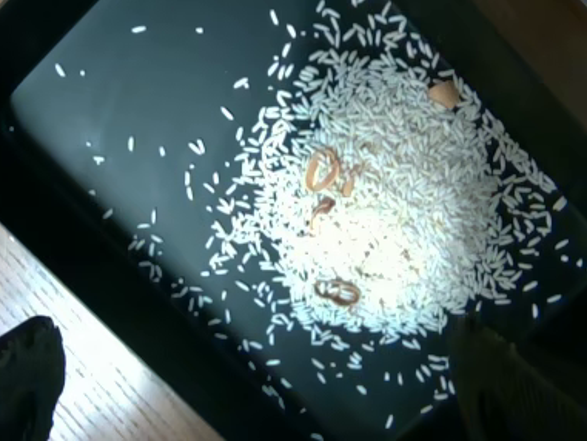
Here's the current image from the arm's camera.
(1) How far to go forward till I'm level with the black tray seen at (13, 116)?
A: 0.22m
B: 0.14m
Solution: B
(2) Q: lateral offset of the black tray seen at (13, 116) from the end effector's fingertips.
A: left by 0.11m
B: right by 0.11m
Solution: A
